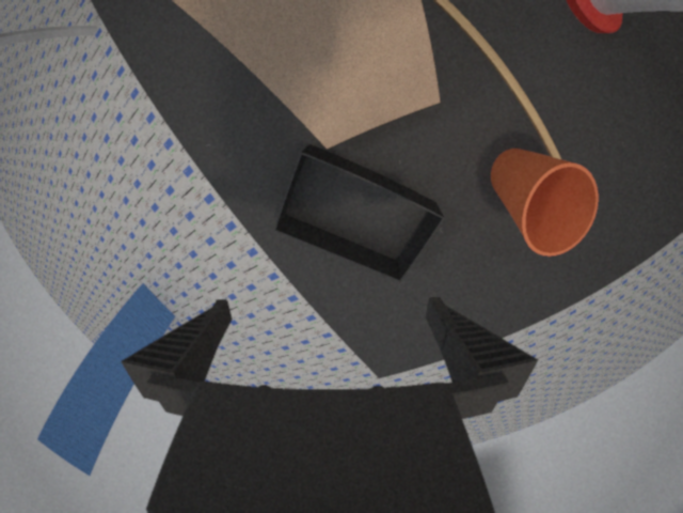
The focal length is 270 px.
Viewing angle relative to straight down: 35°
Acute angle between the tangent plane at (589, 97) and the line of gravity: 90°
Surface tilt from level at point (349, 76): 46°
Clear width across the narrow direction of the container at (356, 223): 8.7 cm
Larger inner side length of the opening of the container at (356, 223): 14.9 cm
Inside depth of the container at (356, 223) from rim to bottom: 3.9 cm
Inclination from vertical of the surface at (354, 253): 0°
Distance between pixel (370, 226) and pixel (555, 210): 21.0 cm
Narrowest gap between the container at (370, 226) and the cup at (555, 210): 6.4 cm
